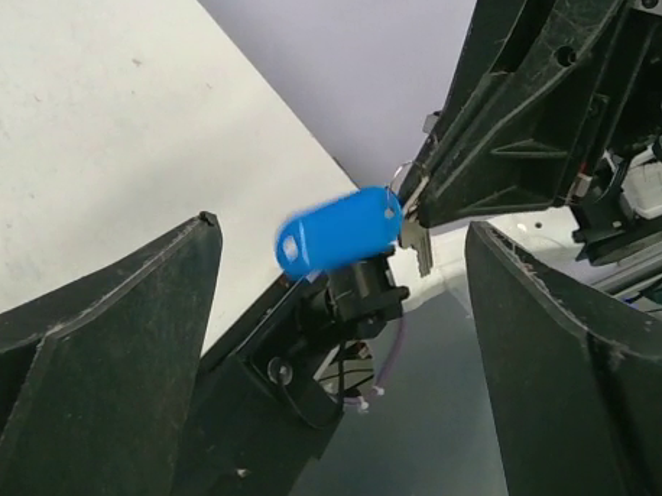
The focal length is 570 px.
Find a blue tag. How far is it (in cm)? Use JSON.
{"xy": [353, 227], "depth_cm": 17.7}
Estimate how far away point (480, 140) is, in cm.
19.6
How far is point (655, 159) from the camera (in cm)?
34.7
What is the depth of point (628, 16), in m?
0.22
